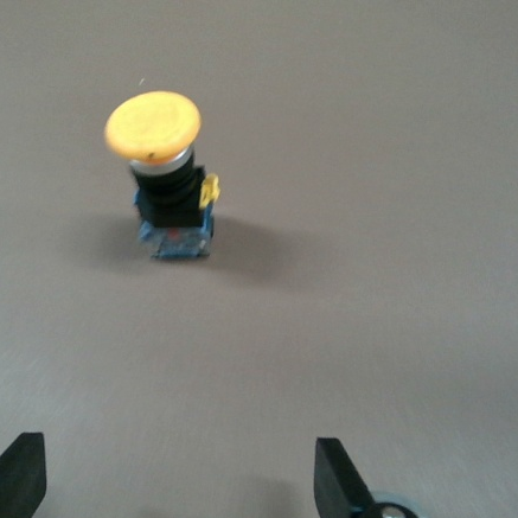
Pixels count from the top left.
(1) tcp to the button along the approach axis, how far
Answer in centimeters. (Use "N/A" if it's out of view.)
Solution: 3.6
